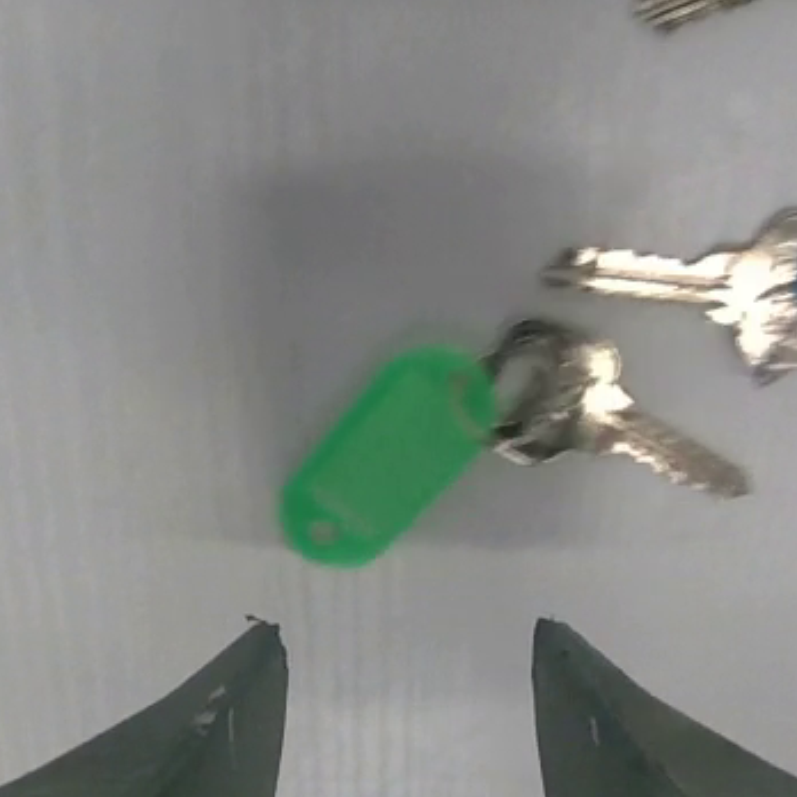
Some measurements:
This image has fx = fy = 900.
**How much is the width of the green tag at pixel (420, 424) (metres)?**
around 0.022 metres

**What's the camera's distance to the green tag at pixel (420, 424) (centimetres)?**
around 15.7 centimetres

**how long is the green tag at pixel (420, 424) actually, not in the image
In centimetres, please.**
around 4.8 centimetres

